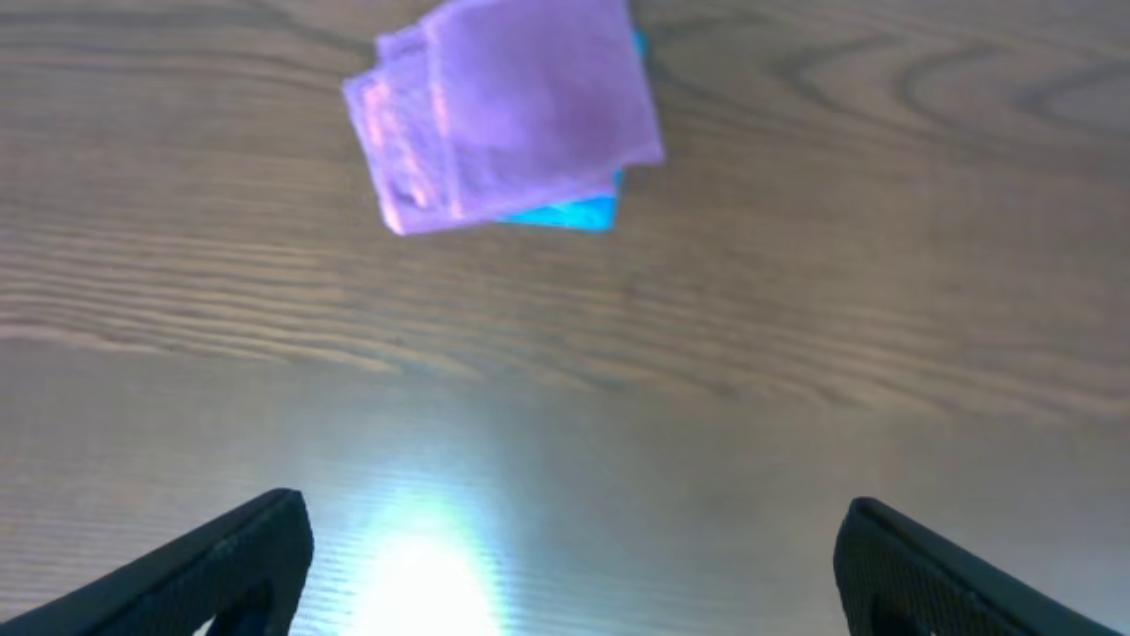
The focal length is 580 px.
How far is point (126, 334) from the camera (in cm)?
39.3
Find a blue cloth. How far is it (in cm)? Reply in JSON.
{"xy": [565, 218], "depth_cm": 40.0}
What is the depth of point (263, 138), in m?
0.407
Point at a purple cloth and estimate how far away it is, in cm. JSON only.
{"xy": [514, 106], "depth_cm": 32.7}
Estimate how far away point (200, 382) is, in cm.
39.4
